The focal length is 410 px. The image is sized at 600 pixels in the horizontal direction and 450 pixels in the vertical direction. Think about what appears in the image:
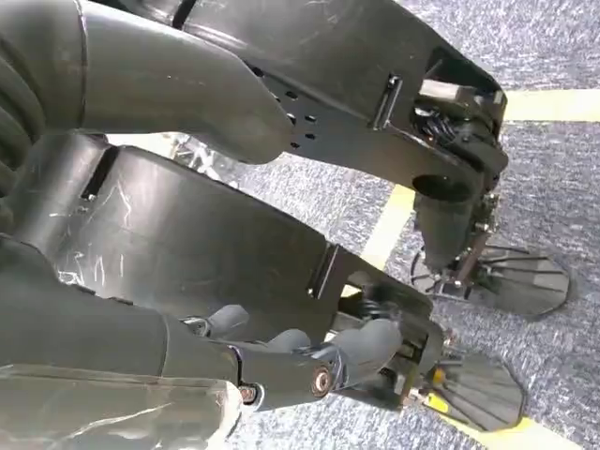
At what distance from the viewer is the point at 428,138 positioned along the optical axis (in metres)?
0.30

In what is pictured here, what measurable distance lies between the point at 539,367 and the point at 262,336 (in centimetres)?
46.6

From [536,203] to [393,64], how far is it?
0.46 meters

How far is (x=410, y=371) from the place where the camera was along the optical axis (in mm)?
267

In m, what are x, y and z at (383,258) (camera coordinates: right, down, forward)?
(0.153, 0.061, 0.746)

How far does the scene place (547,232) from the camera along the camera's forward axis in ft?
1.95

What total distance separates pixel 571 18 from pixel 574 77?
0.404 feet

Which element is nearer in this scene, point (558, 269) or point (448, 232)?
point (448, 232)

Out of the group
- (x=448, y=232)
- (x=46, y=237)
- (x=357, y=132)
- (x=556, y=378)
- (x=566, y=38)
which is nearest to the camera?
(x=46, y=237)

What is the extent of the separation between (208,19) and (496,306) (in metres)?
0.54

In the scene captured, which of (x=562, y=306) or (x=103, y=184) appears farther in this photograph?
(x=562, y=306)

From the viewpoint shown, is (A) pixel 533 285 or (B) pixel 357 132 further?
(A) pixel 533 285

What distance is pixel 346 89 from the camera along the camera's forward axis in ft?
0.85

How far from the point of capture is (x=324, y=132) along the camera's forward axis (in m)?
0.29

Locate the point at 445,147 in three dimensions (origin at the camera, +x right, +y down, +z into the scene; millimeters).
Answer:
(102, -54, 287)

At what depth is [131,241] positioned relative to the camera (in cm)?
21.8

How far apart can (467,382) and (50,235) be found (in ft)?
1.79

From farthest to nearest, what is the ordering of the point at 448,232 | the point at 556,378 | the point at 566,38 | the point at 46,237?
the point at 566,38
the point at 556,378
the point at 448,232
the point at 46,237

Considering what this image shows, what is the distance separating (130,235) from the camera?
21.9 cm

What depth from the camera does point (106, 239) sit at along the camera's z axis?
0.713 ft

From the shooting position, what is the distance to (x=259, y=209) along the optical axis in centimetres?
24.0

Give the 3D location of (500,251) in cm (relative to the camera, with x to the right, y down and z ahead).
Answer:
(29.9, 4.0, 61.0)

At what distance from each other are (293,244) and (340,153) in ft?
0.33
